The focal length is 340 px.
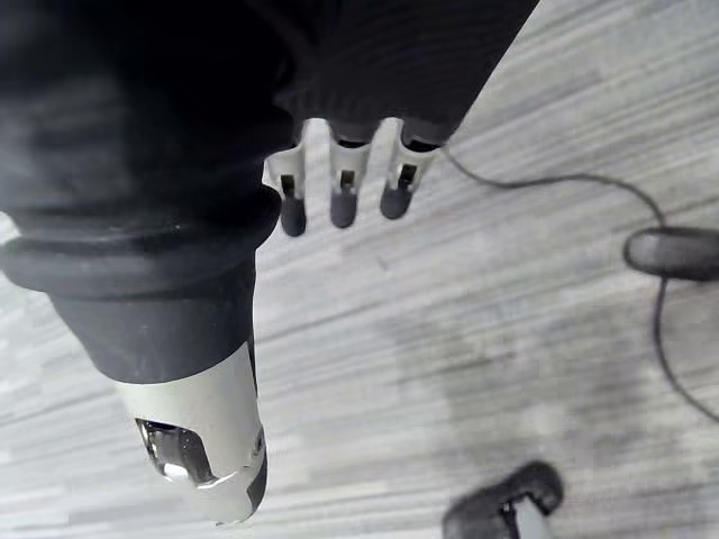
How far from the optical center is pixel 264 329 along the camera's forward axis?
684mm

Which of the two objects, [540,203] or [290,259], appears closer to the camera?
[540,203]

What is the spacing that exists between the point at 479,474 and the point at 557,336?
24.7cm

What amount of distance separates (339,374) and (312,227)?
11.26 inches

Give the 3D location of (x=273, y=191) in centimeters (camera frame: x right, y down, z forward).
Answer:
(-1.5, -1.8, 6.7)

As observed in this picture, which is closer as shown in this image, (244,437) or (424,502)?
(244,437)

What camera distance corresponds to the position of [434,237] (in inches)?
22.86

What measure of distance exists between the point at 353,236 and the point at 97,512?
0.94 m

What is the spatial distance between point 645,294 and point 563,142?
255 millimetres

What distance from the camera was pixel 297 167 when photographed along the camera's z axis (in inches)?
6.43

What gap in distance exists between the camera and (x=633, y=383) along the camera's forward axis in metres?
0.47

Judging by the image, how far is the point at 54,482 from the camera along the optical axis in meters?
0.90

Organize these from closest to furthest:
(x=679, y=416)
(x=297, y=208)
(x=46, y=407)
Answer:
(x=297, y=208)
(x=679, y=416)
(x=46, y=407)

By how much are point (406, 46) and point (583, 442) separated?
59.9 cm

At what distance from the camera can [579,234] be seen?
1.664 ft

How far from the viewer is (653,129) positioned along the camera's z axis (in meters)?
0.48

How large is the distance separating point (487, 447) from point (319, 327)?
0.34 metres

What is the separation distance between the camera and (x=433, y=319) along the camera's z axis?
22.48 inches

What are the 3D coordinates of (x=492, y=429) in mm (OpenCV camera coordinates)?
(223, 230, 528)

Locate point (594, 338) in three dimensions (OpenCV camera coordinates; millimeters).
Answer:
(357, 82, 491)

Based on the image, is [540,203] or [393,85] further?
[540,203]

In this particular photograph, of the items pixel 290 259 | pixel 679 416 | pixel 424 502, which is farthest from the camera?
pixel 290 259

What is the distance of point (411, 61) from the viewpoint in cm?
7.1
